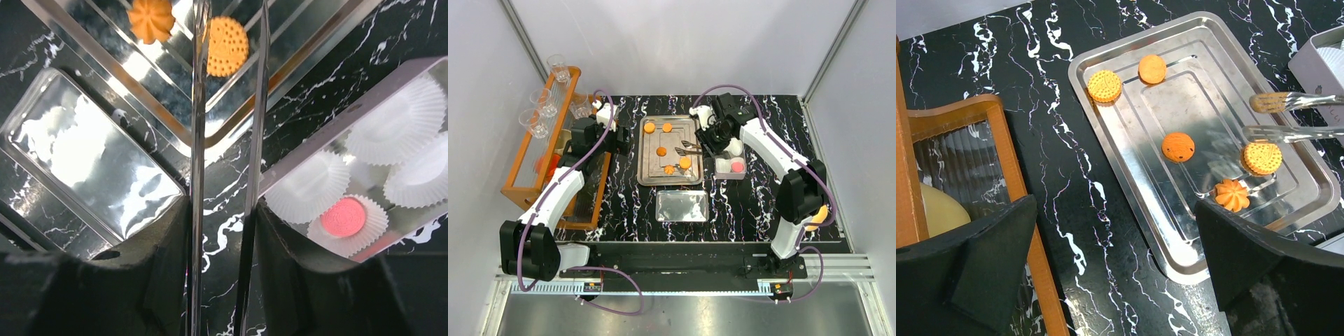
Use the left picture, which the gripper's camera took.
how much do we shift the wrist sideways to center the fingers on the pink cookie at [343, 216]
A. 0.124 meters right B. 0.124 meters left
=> A
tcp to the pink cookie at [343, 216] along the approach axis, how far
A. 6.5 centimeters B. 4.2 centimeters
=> A
